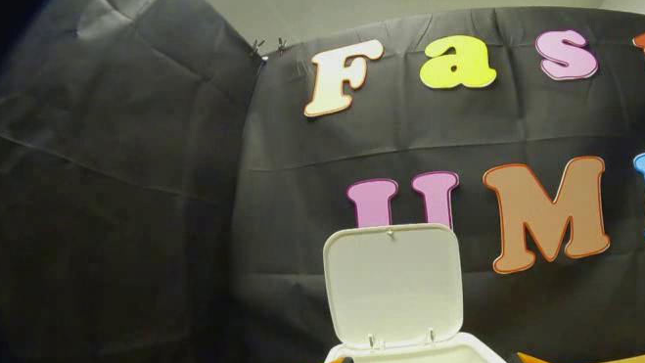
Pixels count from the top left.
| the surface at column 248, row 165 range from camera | 103.0 centimeters |
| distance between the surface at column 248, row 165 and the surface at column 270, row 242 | 29.8 centimeters |
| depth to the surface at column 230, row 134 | 100.4 centimeters |
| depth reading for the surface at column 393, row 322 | 36.9 centimeters |
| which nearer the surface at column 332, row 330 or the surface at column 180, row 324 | the surface at column 180, row 324 |
